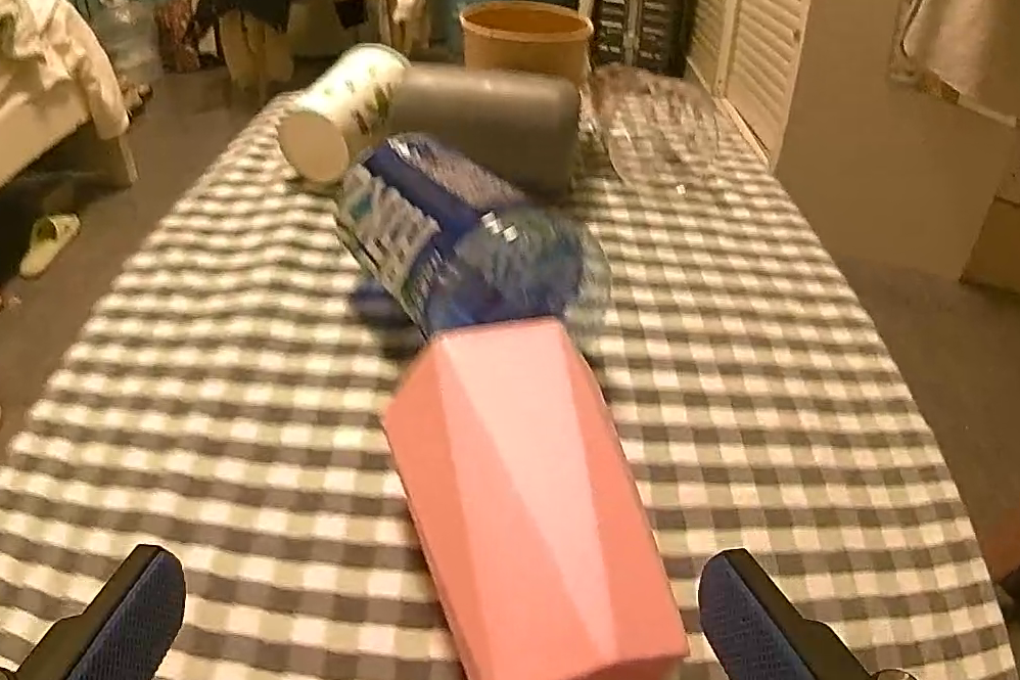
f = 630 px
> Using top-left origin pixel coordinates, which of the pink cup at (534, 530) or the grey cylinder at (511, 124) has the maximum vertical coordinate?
the pink cup
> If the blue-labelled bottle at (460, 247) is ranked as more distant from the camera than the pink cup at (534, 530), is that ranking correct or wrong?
correct
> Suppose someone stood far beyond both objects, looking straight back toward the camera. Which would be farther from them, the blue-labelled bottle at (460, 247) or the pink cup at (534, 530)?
the pink cup
